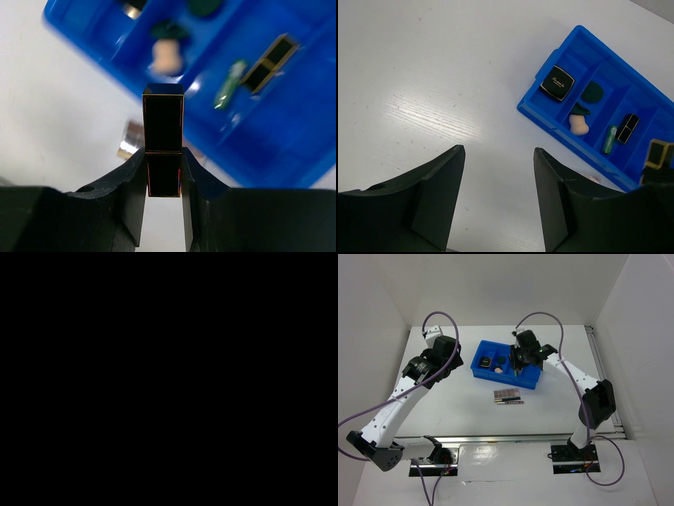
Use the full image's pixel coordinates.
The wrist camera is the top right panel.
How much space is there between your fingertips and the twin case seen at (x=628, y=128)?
0.43m
